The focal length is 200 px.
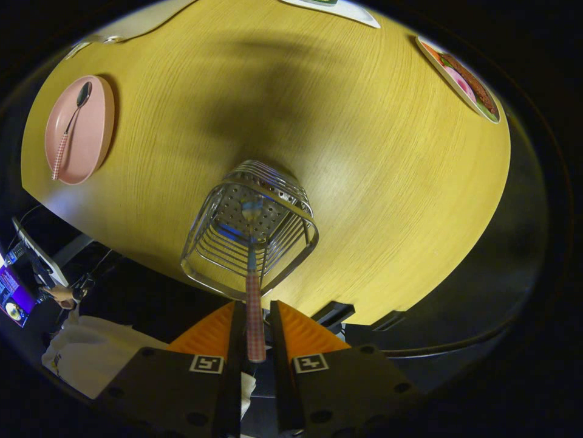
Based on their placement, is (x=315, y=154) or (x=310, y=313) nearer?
(x=315, y=154)

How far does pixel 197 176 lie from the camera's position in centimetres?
19.9

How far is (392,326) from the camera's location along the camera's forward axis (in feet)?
1.192

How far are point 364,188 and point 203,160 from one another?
180 millimetres

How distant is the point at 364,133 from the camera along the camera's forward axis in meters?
0.183

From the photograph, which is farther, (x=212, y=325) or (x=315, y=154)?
(x=315, y=154)

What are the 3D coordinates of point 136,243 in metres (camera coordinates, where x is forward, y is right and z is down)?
(0.245, -0.244, 0.043)

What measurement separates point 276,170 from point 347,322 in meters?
0.374

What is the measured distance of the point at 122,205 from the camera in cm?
20.9

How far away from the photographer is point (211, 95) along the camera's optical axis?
0.155 m

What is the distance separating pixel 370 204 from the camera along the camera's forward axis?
223mm

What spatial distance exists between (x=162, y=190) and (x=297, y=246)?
0.618ft

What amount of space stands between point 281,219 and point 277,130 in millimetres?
106

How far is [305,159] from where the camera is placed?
7.72 inches

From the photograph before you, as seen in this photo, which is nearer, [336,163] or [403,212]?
[336,163]

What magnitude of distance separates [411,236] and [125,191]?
40.6 centimetres

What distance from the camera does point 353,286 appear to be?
29.5 centimetres

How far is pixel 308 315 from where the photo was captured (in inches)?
13.38

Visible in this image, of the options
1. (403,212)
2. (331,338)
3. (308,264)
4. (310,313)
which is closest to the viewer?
(331,338)

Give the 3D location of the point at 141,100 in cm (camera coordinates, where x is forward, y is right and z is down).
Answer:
(14.1, -16.5, -16.6)

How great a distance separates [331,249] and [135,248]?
12.16 inches

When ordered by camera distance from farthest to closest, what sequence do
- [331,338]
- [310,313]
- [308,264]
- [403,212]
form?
[310,313] > [308,264] > [403,212] > [331,338]

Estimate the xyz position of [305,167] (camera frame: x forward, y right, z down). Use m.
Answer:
(0.201, 0.016, -0.061)
